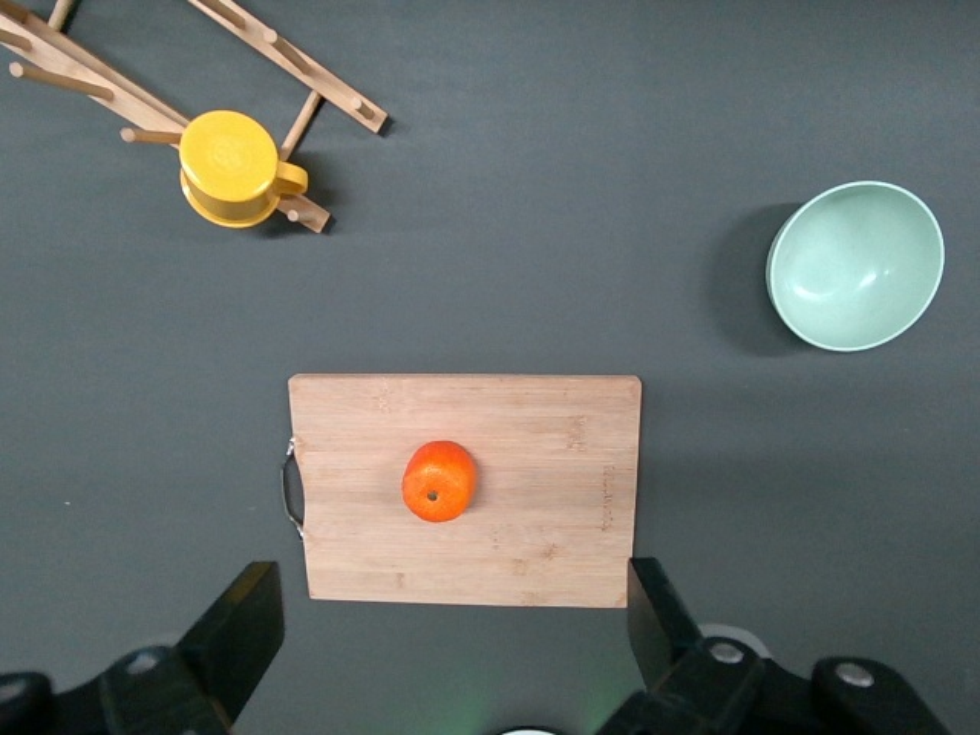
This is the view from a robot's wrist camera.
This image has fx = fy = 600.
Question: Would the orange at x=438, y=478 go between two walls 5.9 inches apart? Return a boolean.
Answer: true

